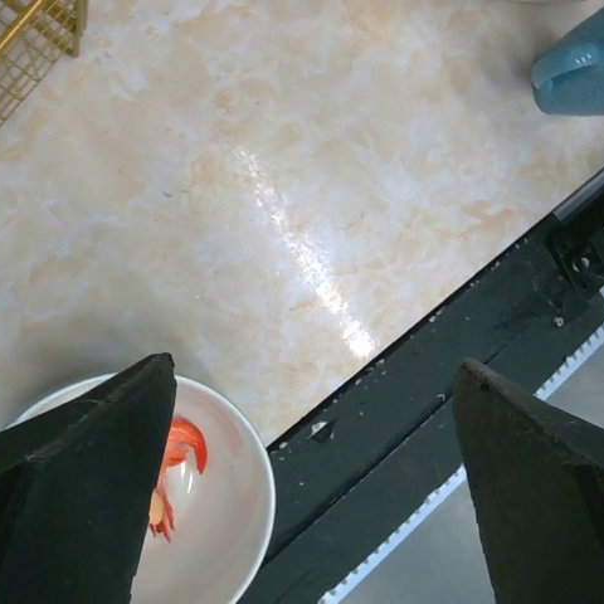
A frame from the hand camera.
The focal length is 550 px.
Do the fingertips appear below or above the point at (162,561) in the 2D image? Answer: Above.
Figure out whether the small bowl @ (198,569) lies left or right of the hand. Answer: Left.
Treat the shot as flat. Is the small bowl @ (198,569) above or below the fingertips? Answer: Below.
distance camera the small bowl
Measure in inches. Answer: 12.7 inches.
